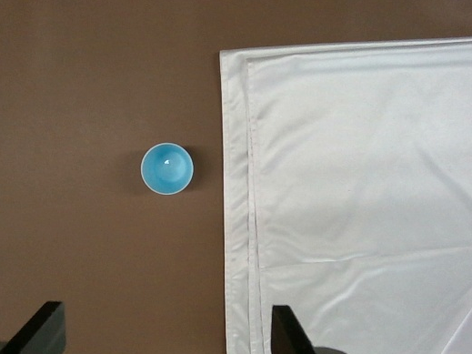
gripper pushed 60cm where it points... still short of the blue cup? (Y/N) N
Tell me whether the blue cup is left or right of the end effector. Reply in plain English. Going by the photo, left.
